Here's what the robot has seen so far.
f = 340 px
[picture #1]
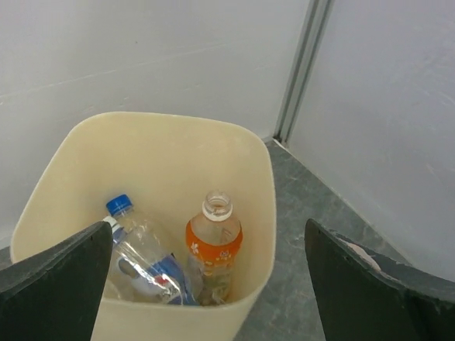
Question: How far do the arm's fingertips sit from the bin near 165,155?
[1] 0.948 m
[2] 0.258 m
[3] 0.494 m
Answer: 2

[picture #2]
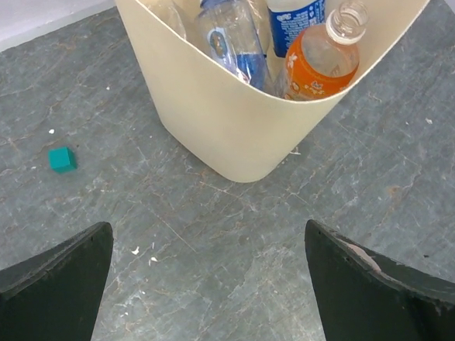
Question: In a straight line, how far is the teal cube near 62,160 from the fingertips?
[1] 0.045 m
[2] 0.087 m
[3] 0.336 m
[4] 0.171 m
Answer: 3

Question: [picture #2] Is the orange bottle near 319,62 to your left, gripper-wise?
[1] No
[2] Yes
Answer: 1

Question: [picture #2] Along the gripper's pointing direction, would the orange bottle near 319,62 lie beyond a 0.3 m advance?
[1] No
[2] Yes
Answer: 1

